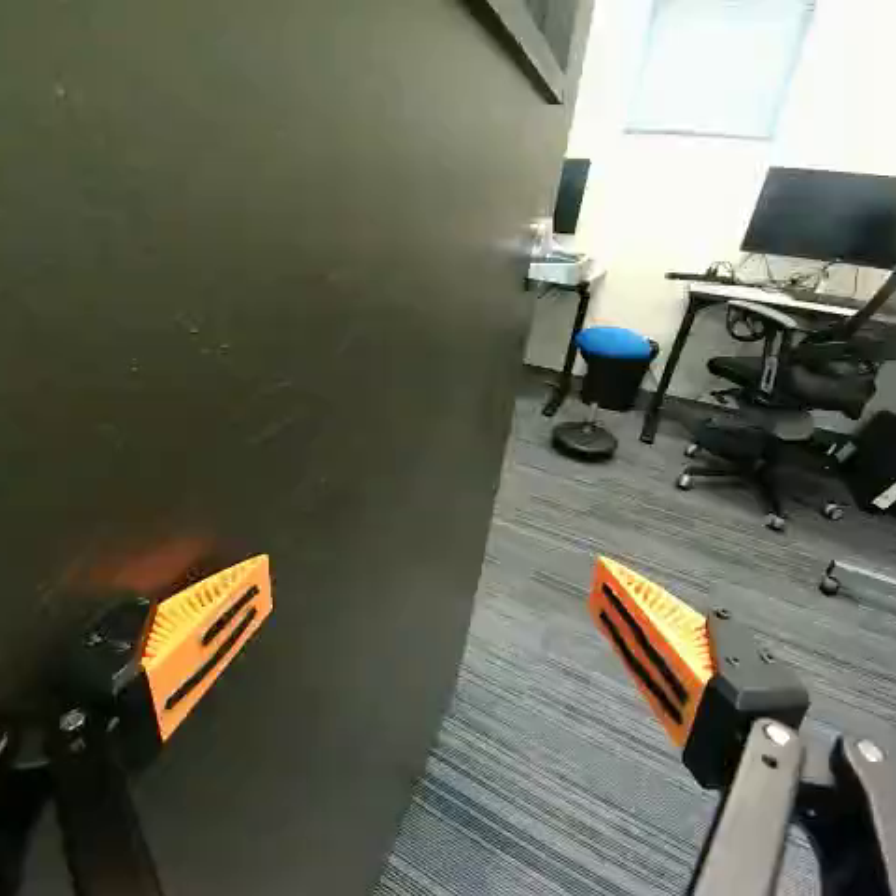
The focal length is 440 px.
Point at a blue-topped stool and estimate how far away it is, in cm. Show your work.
Pixel: (616, 355)
Opposite edges: (569, 453), (623, 328)
Size in the image = sqrt((623 - 569)^2 + (453 - 328)^2) = 136 px
Real size: about 60.5 cm
Distance from the camera = focal length * real size / size in the image = 440 * 60.5 / 136 = 195.7 cm
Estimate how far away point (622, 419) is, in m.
2.643
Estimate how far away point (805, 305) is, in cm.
194.7
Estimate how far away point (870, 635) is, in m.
1.348
